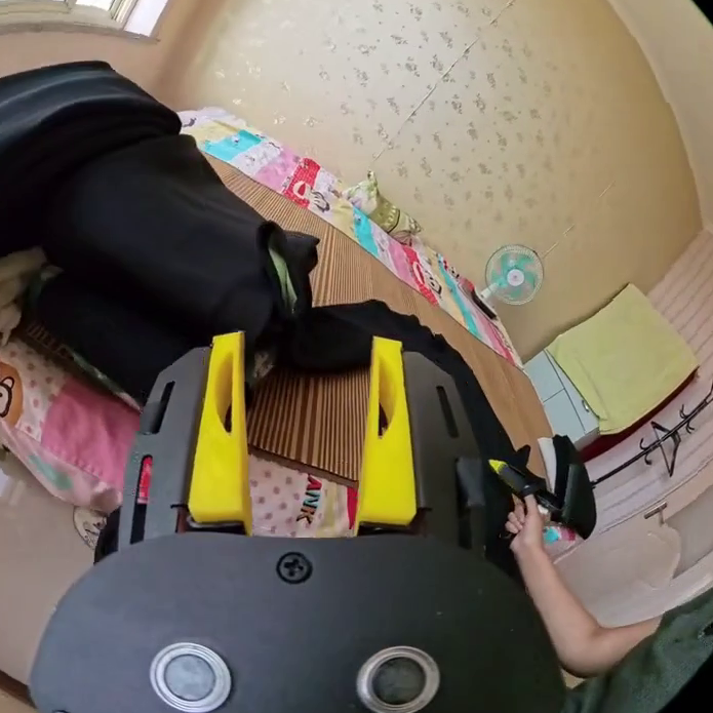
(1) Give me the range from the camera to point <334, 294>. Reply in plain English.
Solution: Relative to the camera, point <334, 294> sits at a depth of 94.4 centimeters.
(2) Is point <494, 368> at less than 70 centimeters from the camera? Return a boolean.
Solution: False
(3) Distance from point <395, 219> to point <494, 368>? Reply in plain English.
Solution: distance from point <494, 368> to point <395, 219> is roughly 125.0 centimeters
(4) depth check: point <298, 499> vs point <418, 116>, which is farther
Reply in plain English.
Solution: Of point <298, 499> and point <418, 116>, the one farther from the camera is point <418, 116>.
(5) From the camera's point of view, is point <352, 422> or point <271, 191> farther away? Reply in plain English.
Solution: Between point <271, 191> and point <352, 422>, the more distant from the lens is point <271, 191>.
